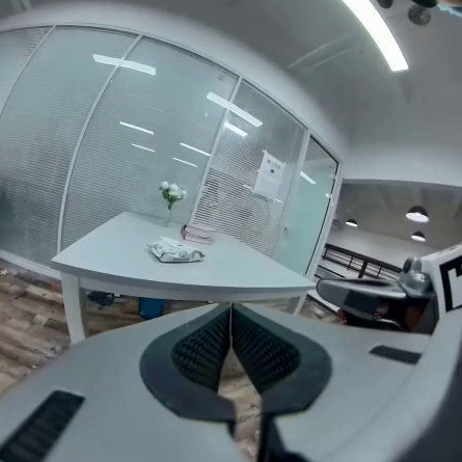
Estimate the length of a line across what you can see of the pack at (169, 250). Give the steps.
Actual size ≈ 21.0 cm
Edges: (148, 245), (202, 259)
Apparent size = √((202 − 148)² + (259 − 245)²) = 56 px
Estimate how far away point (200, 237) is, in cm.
93.6
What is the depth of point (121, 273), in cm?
33.9
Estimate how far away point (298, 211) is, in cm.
206.2
